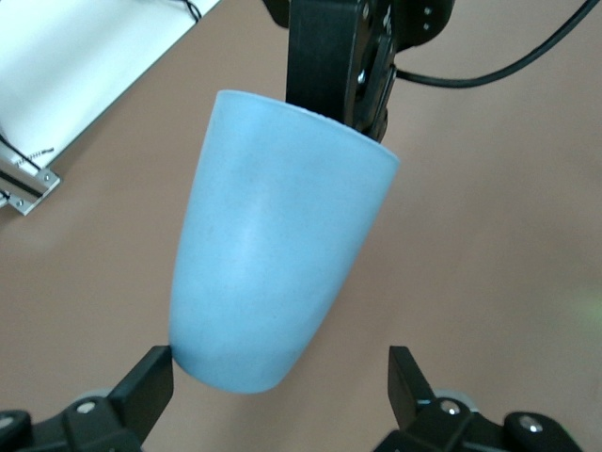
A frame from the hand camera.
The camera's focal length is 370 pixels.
Estimate the camera's range to pixel (346, 134).
a: 126 mm
b: 38 mm
c: 231 mm
d: 69 mm
a

is pixel (164, 60) closer than 500 mm to the camera
a: No
b: Yes
a

What's the depth of pixel (5, 137) in this frame?
a: 1255 mm
b: 602 mm
b

Distance from pixel (11, 274) to pixel (164, 60)?
a: 767 mm
b: 450 mm
c: 1307 mm
b

am i right that pixel (569, 313) is further from camera than pixel (533, 32)
a: Yes
b: No
b

depth from camera for pixel (11, 274)
a: 568 mm
b: 169 mm
c: 253 mm
d: 379 mm
a

distance from camera to pixel (40, 296)?
a: 1508 mm
b: 563 mm
c: 921 mm
b

